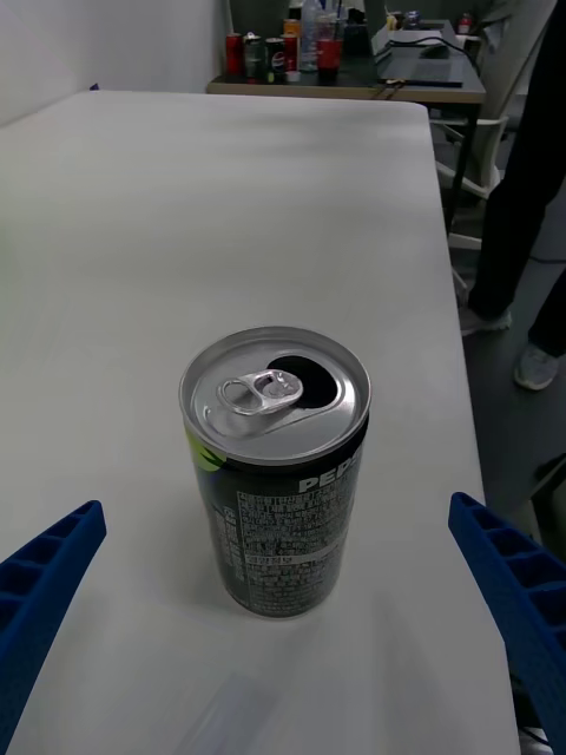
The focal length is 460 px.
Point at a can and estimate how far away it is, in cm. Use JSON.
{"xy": [276, 441], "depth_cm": 11.5}
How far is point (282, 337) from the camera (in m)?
0.146
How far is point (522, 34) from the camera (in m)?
1.504
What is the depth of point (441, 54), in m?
1.620
